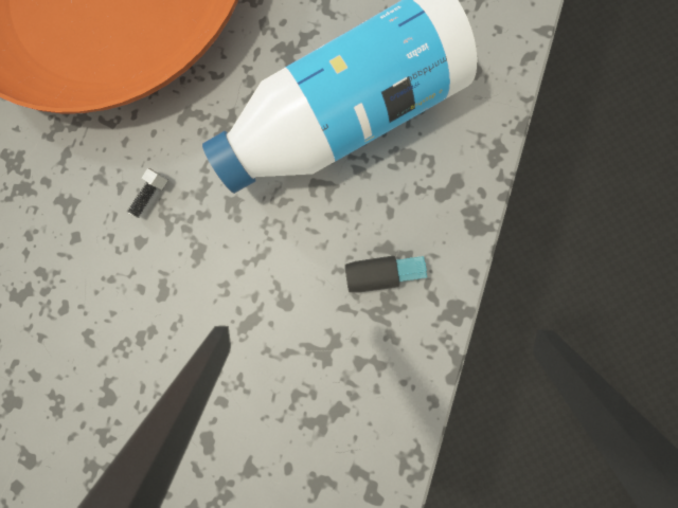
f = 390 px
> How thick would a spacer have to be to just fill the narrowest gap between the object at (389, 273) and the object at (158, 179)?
117 millimeters
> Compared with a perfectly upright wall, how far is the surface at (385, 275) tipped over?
88 deg
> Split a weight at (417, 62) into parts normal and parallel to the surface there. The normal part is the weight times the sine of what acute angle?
56 deg
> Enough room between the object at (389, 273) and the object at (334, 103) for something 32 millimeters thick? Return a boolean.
true
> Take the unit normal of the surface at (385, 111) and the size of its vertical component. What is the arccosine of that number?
62 deg
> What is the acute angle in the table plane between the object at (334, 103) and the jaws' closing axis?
29 deg
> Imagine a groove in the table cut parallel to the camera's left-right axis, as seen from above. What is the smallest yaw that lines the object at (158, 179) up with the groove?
58 deg
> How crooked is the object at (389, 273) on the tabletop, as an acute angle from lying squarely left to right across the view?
8 deg
